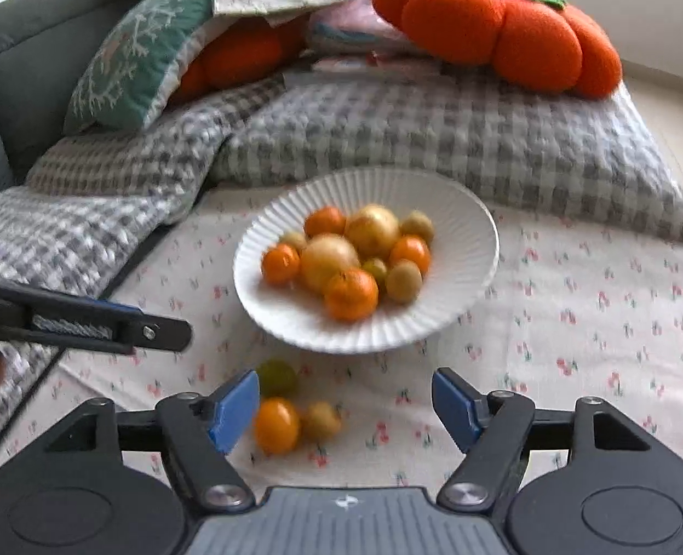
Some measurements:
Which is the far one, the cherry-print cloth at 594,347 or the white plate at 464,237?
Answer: the white plate
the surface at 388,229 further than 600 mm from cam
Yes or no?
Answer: no
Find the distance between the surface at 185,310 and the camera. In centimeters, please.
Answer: 36 cm
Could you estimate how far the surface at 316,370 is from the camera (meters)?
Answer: 0.29 m
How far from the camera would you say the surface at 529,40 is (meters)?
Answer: 0.36 m
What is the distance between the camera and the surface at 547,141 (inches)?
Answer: 14 in
